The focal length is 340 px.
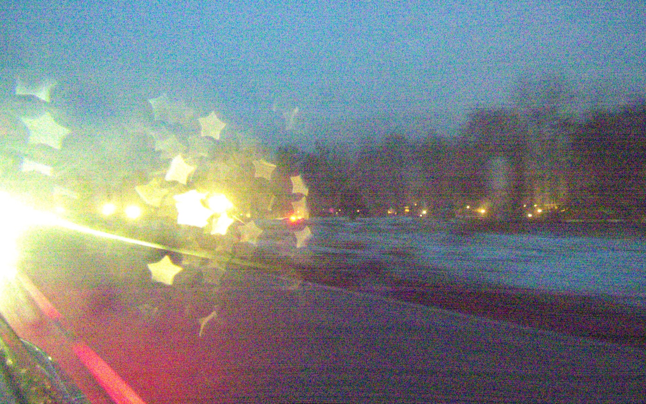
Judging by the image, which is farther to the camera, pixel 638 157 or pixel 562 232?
pixel 638 157

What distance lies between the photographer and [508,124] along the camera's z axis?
2751 centimetres

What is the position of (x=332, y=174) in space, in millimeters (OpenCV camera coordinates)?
(3219, -5792, 75120)

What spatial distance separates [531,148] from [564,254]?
21.0 metres

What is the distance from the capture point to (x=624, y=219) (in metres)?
23.4

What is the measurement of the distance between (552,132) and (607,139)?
4106 mm

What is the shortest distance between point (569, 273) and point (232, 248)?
7837 millimetres

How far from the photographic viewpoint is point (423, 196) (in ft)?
115

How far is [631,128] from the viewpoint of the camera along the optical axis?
2055 centimetres

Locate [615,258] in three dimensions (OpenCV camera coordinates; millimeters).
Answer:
(6336, 1186, 7145)

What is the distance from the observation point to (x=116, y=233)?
16.1 metres

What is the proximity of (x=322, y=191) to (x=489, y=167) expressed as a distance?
2527 inches

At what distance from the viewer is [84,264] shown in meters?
8.77

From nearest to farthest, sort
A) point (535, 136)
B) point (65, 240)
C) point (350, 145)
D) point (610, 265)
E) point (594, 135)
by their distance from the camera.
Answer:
point (610, 265)
point (65, 240)
point (594, 135)
point (535, 136)
point (350, 145)

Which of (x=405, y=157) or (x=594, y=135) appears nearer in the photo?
(x=594, y=135)

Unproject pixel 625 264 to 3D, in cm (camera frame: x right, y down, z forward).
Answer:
(575, 115, 628)

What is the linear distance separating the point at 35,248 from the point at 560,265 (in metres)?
16.7

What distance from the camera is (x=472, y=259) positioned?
7630 millimetres

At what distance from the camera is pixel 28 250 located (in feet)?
40.8

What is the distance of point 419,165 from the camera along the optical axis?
63.4 meters

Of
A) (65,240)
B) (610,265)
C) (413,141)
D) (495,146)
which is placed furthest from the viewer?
(413,141)

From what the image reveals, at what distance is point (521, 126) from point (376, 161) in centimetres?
4095
